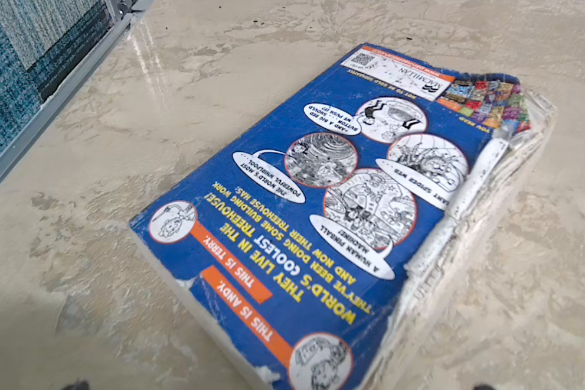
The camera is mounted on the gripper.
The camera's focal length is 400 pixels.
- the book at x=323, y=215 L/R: right
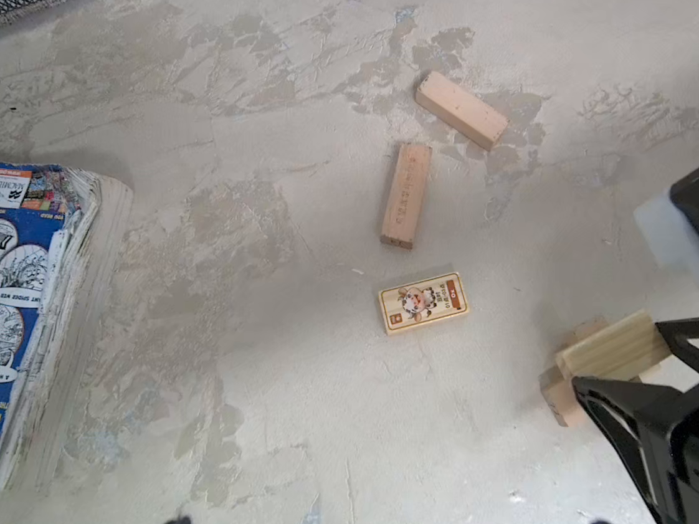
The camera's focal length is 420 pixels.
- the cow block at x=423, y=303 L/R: right
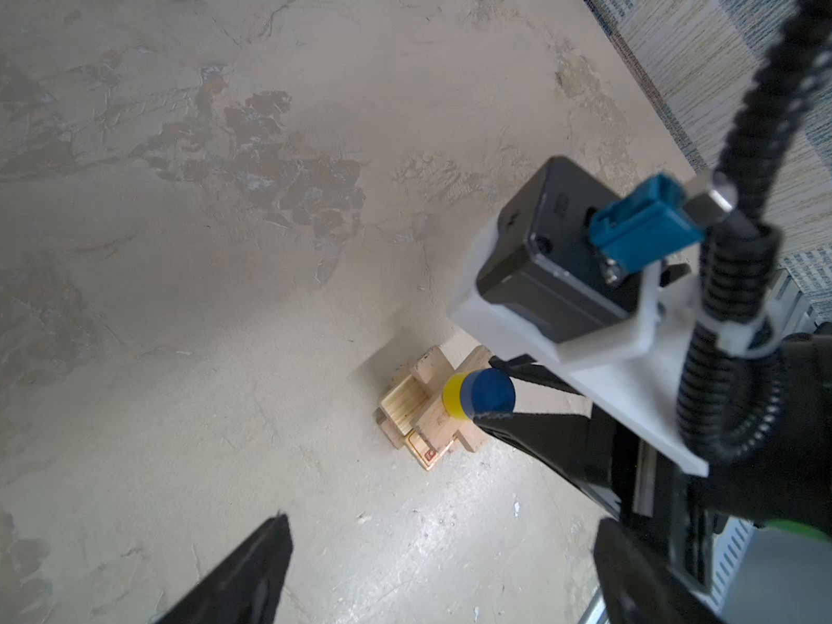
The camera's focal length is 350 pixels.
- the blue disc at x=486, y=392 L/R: right
